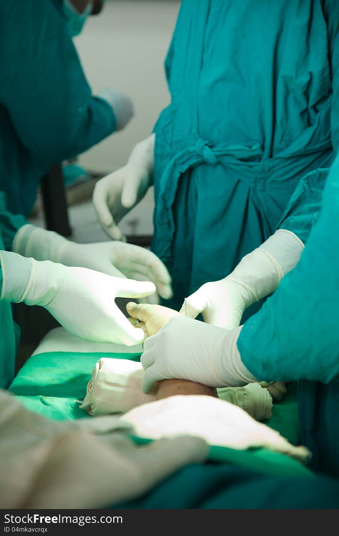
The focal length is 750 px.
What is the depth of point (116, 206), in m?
1.324
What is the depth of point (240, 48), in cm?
115.4
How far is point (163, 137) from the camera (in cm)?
124.3
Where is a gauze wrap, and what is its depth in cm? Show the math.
Location: (129, 393)
Endpoints: (87, 386), (270, 401)
Span in pixels = sqrt((270 - 87)^2 + (401 - 386)^2) = 184 px
Actual span: about 24.2 cm
Distance = focal length * actual span / span in pixels = 750 * 24.2 / 184 = 98.6 cm
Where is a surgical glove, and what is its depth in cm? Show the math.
Location: (94, 257)
Endpoints: (15, 237), (169, 275)
Span in pixels = sqrt((169 - 15)^2 + (275 - 237)^2) = 159 px
Actual span: about 24.9 cm
Distance = focal length * actual span / span in pixels = 750 * 24.9 / 159 = 117.5 cm
